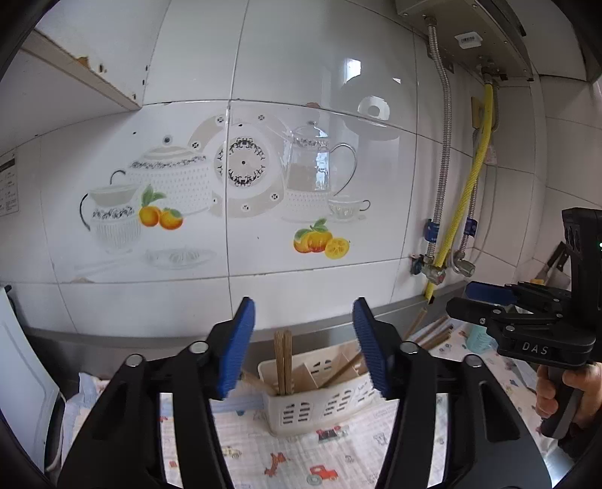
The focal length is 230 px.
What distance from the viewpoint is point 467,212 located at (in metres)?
0.453

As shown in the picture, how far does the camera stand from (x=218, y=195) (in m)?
0.288

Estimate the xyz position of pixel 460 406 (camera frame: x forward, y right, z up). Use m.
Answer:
(0.050, 0.053, -0.055)

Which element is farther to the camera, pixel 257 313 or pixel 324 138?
pixel 257 313

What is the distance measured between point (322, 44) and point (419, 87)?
0.697 feet

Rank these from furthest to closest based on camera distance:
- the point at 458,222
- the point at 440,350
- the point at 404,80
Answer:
1. the point at 440,350
2. the point at 458,222
3. the point at 404,80

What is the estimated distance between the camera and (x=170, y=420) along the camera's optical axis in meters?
0.255

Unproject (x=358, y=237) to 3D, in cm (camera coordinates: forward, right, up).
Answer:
(38.9, 9.4, 1.1)

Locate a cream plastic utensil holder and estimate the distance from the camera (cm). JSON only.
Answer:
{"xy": [320, 404], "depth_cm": 25.5}

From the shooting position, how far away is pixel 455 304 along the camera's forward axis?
16.5 centimetres

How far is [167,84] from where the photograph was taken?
8.25 inches

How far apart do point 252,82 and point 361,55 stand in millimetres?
193

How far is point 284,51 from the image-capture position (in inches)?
9.71

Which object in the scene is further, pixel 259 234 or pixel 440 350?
pixel 440 350

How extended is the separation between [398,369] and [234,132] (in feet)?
0.986

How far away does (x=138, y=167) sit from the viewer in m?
0.234

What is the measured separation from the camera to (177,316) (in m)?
0.318

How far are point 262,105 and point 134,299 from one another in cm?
34.2
